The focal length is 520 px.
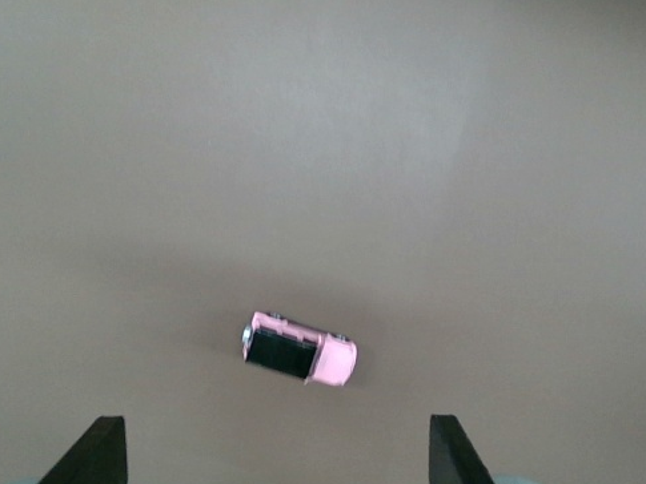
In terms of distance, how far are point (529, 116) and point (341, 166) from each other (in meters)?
0.22

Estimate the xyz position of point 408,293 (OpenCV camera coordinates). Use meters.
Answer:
(0.099, 0.060, 0.608)

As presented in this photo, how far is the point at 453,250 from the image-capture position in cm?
60.3

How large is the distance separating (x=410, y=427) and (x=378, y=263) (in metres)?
0.21

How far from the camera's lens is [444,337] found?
616 mm

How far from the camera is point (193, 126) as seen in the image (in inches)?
22.75

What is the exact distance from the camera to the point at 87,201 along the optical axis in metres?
0.59

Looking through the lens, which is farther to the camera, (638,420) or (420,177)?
(638,420)

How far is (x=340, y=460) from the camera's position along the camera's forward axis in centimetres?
63.4

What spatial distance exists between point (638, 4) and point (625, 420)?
0.49 m

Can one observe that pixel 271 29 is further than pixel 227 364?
No

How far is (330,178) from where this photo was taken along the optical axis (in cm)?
58.9

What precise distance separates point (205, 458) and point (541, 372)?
0.42 metres

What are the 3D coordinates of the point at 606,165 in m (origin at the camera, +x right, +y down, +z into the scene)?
(0.325, -0.088, 0.593)

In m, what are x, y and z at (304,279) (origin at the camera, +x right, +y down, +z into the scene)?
(-0.022, 0.044, 0.604)

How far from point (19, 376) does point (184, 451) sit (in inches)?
8.58

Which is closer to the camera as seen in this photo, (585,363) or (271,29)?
(271,29)

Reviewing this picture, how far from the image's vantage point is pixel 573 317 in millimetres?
616

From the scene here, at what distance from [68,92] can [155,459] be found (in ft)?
1.47

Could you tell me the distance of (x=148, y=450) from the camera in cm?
62.8

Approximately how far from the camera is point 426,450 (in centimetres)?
63.4
